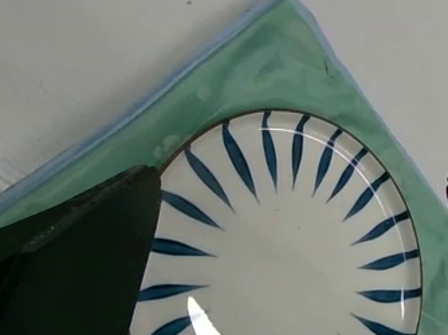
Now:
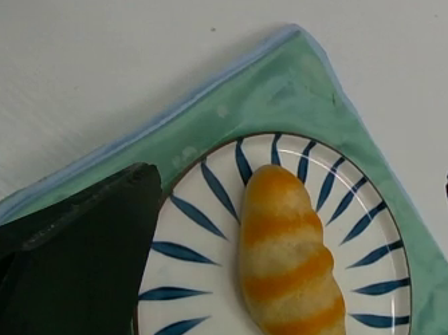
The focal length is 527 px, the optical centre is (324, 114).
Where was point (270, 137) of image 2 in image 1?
[259, 115]
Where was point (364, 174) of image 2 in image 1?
[364, 145]
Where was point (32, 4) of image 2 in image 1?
out of view
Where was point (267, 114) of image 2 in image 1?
[254, 91]
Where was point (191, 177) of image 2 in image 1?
[175, 166]
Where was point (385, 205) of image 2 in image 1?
[389, 176]
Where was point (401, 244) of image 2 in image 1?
[408, 215]
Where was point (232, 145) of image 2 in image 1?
[218, 128]
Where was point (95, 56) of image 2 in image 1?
[59, 45]
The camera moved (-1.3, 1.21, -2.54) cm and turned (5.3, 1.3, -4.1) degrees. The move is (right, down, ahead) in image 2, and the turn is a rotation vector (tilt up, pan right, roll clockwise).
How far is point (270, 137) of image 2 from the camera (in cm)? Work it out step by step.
Same point in image 1: (259, 115)
Lens distortion: small
Without the rotation = (259, 115) rotated by (-5.3, -1.3, 4.1) degrees = (245, 159)
Parallax in x = 245 - 270 = -25 px
Pixels from centre = 245 - 324 = -79 px
Depth = (focal length * move right - pixels from centre * move ahead) / parallax = (527 * (-1.3) - (-79) * (-2.54)) / (-25) = (-685.1 - 200.66) / (-25) = -885.76 / (-25) = 35.4 cm
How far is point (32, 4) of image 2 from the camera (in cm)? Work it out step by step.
Same point in image 1: out of view, so can't triangulate
Estimated depth ≈ 29.0 cm
